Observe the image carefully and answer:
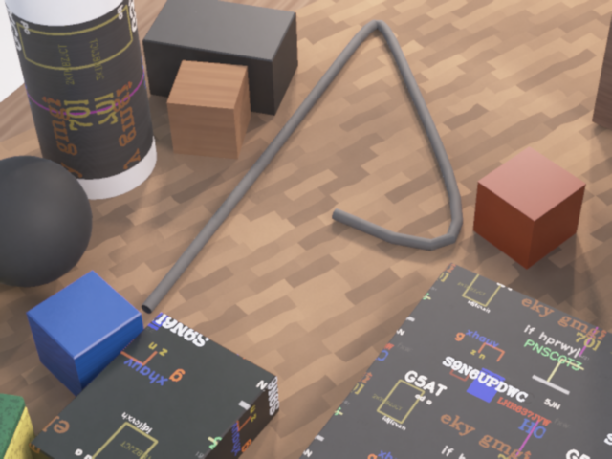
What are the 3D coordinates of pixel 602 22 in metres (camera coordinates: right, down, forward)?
(0.189, -0.132, 0.781)

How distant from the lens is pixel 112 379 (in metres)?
0.558

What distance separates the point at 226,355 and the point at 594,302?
7.52 inches

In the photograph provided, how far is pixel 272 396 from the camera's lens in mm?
563

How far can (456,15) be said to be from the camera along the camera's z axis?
790mm

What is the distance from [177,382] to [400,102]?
0.255m

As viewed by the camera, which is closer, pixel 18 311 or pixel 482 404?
pixel 482 404

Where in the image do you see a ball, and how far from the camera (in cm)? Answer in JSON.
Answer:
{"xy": [40, 221], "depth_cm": 59.3}

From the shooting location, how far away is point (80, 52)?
23.96 inches

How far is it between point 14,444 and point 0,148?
0.233 meters

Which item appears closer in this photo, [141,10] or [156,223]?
[156,223]

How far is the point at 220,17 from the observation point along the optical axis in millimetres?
725

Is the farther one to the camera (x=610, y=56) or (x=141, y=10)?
(x=141, y=10)

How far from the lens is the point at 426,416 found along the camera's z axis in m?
0.549

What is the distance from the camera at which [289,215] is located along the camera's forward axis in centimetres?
66.8

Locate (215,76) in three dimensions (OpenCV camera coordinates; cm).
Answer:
(-5.1, -8.6, 69.3)

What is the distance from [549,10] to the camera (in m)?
0.792

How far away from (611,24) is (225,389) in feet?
0.957
